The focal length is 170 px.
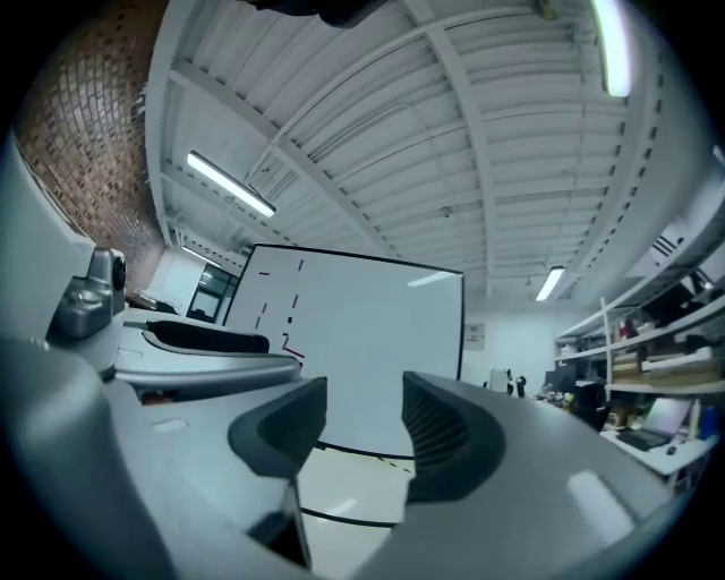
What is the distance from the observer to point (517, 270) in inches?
98.34

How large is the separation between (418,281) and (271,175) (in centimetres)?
214.6

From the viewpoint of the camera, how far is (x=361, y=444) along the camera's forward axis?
564 mm

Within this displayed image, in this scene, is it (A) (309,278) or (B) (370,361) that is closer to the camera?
(B) (370,361)

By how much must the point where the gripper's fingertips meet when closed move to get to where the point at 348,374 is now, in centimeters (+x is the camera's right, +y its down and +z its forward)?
(-6.7, 29.4, 56.2)

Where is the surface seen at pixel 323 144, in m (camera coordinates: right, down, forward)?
(-0.409, -1.403, 1.314)

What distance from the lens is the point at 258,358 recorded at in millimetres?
83

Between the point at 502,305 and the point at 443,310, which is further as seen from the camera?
the point at 502,305

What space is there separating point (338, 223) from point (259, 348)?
255.1 centimetres

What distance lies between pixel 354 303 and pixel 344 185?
1615 mm

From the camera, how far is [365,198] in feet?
6.29

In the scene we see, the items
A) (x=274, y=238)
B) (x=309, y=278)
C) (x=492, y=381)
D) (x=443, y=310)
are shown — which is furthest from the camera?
(x=274, y=238)

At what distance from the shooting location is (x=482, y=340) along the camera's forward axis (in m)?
3.20

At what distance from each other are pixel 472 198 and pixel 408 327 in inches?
69.02

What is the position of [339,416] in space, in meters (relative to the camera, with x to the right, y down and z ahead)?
(-0.111, 0.516, 0.608)

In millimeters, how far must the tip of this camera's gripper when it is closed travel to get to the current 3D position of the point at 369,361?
629

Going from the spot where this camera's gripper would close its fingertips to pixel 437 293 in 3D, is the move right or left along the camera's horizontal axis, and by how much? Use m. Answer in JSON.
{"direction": "right", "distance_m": 0.349}

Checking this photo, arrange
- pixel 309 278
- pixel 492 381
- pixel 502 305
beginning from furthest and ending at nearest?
pixel 502 305 → pixel 492 381 → pixel 309 278

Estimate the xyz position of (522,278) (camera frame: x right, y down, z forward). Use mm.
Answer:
(2955, -246, 2559)

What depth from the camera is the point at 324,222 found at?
245.8 centimetres

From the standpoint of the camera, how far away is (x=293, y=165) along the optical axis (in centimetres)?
136.9

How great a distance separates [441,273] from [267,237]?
303.4 centimetres

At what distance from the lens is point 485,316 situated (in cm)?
332.4

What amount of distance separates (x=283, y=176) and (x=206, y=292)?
426.9cm

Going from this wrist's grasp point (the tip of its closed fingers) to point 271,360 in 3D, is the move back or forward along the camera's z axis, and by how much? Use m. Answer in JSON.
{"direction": "back", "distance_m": 0.018}

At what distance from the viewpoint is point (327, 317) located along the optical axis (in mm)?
752

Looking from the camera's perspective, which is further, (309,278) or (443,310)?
(309,278)
